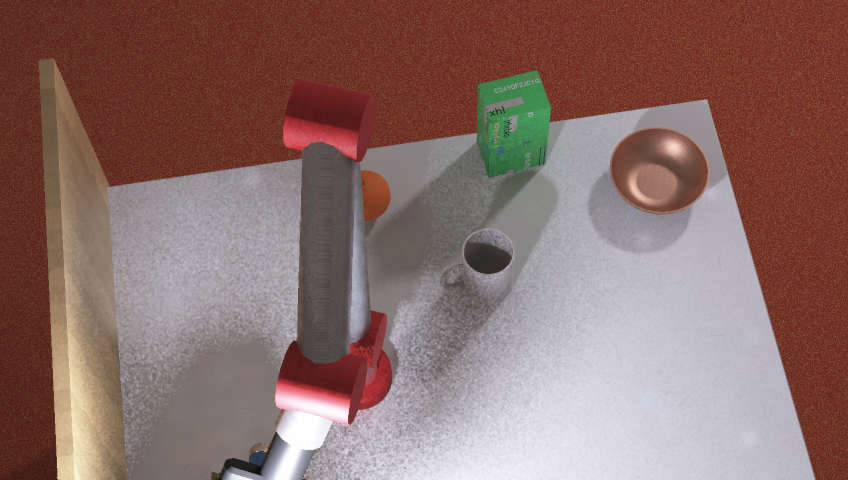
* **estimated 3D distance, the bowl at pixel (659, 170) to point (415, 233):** 39 cm
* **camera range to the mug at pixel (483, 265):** 224 cm
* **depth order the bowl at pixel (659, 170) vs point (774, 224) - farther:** point (774, 224)
